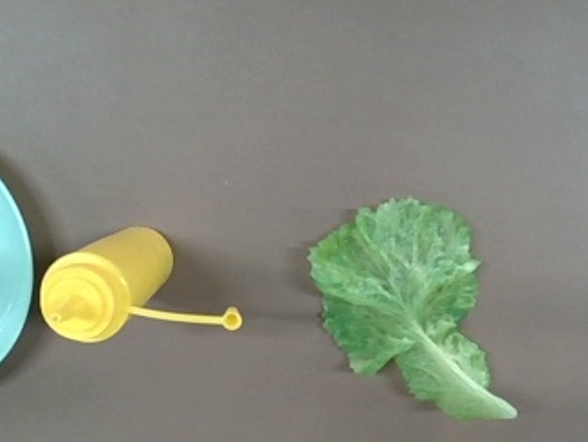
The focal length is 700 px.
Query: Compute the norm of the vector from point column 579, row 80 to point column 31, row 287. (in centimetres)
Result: Approximately 39.5 centimetres.
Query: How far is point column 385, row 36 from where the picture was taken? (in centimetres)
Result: About 47.7 centimetres.
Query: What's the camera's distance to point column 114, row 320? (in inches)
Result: About 13.8 inches from the camera.
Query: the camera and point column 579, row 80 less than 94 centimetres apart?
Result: Yes
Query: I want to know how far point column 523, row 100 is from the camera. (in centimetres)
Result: About 47.9 centimetres from the camera.
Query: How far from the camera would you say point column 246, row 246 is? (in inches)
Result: About 19.4 inches from the camera.
